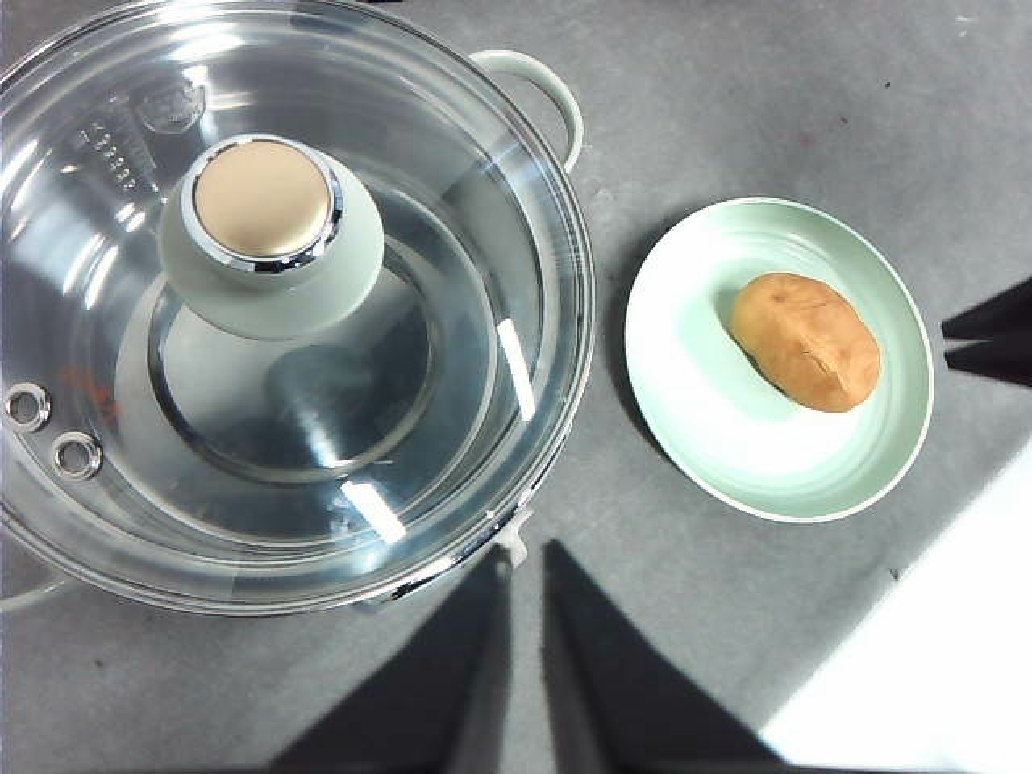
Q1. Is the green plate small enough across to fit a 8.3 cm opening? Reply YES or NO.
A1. NO

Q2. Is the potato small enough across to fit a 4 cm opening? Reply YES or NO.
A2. NO

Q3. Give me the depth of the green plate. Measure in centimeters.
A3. 45.7 cm

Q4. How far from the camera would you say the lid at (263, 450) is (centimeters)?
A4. 36.1 cm

